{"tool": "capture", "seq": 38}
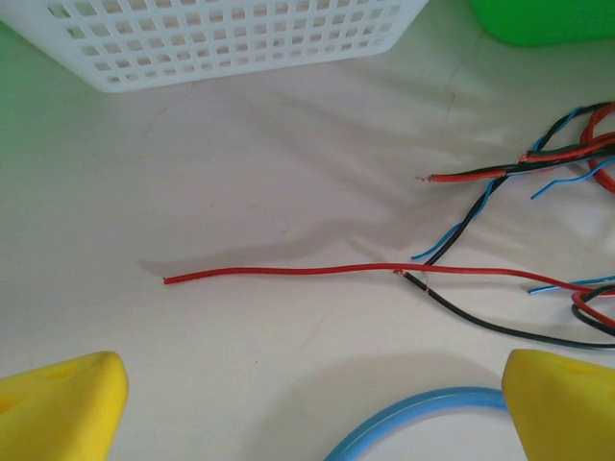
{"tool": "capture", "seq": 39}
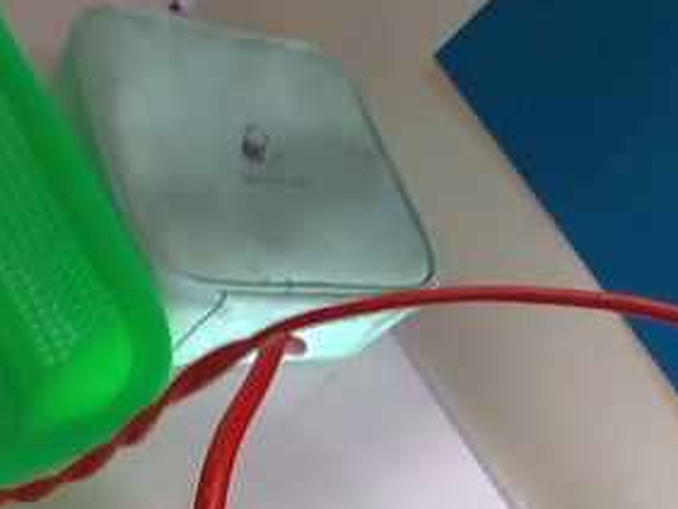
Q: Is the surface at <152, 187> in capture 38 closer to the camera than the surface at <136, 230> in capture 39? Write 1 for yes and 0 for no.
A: 1
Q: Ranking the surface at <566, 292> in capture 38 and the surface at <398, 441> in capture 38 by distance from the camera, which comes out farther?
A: the surface at <566, 292> in capture 38
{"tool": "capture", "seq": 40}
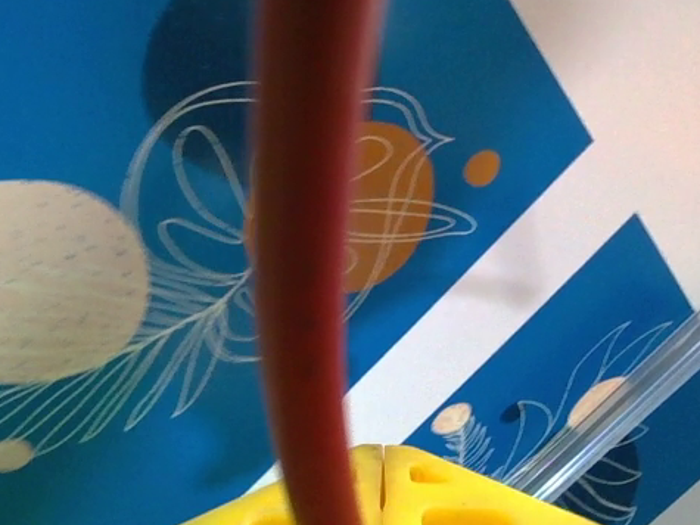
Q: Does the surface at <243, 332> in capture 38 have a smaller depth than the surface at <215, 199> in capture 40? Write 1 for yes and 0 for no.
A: 1
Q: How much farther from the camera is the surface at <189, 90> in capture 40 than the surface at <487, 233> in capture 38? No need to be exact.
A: 0.16 m
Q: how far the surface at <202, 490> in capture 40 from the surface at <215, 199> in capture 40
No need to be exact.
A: approximately 0.32 m
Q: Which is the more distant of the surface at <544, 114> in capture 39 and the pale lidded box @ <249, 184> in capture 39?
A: the surface at <544, 114> in capture 39
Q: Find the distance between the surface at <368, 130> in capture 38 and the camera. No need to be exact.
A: approximately 0.23 m
